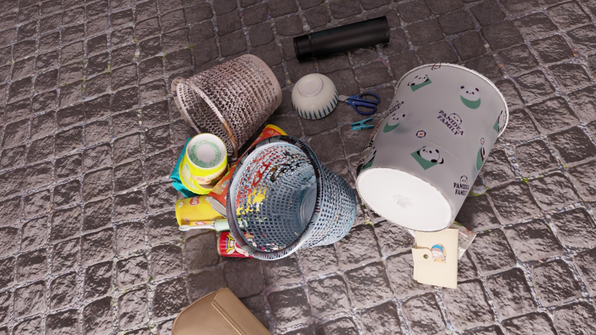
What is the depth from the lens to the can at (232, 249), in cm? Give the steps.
Opposite edges: (223, 231), (249, 257)
Real span across the view ≈ 7.8 cm
Apparent span = √((249 - 223)² + (257 - 231)²) = 37 px
Focal length ≈ 430 px
Distance from the camera = focal length × real span / apparent span = 430 × 7.8 / 37 = 90.6 cm
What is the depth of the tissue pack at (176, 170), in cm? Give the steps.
Opposite edges: (187, 138), (195, 196)
Real span across the view ≈ 13.7 cm
Apparent span = √((195 - 187)² + (196 - 138)²) = 59 px
Distance from the camera = focal length × real span / apparent span = 430 × 13.7 / 59 = 99.8 cm
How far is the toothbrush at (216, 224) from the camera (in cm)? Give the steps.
Opposite edges: (178, 228), (242, 223)
Real span across the view ≈ 13.9 cm
Apparent span = √((242 - 178)² + (228 - 223)²) = 64 px
Distance from the camera = focal length × real span / apparent span = 430 × 13.9 / 64 = 93.4 cm
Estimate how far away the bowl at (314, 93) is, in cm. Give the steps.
Opposite edges: (291, 96), (338, 96)
Real span across the view ≈ 11.5 cm
Apparent span = 338 - 291 = 47 px
Distance from the camera = focal length × real span / apparent span = 430 × 11.5 / 47 = 105.2 cm
